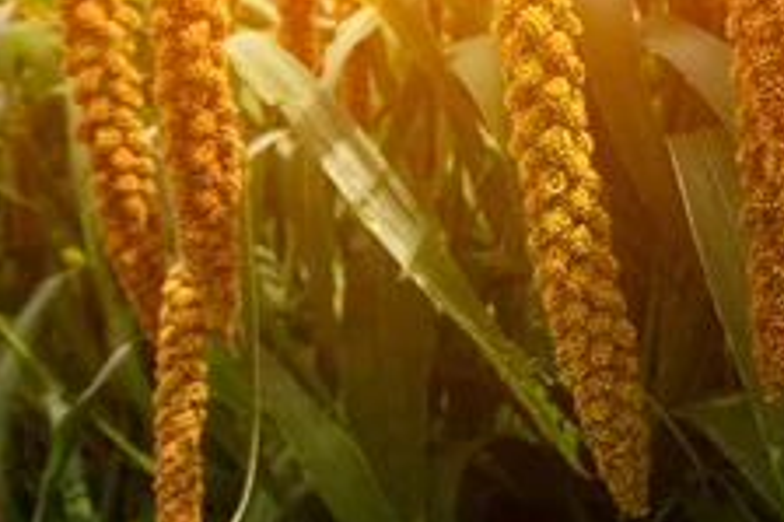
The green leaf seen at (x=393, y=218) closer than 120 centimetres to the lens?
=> yes
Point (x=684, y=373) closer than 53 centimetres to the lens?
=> no
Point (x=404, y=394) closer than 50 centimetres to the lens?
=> no
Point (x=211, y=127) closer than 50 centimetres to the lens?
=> no
